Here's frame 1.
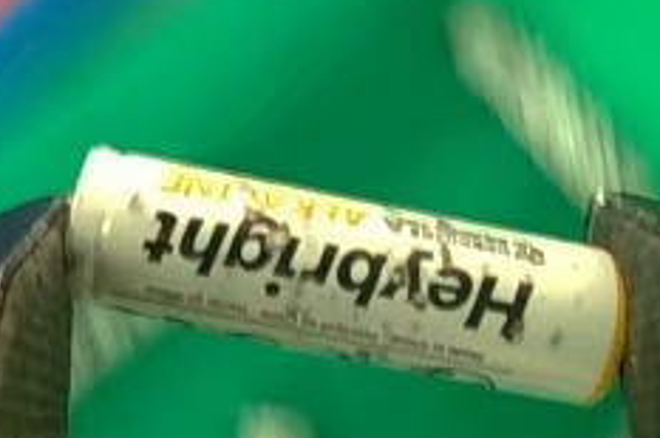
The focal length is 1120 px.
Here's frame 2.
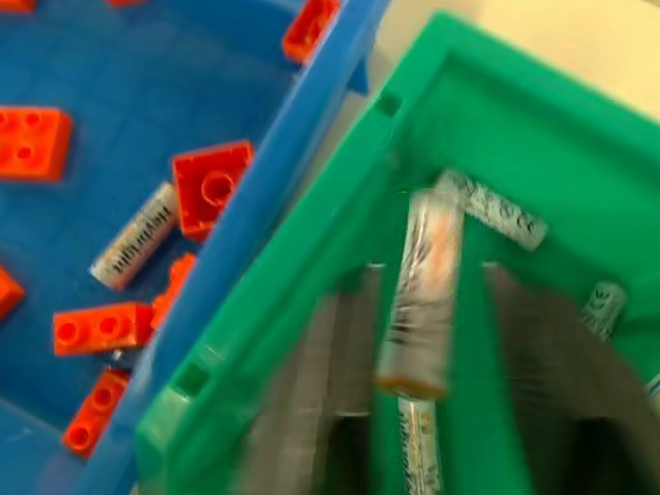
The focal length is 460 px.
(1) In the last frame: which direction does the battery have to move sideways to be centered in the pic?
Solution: Right.
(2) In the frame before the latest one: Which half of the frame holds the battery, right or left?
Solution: Left.
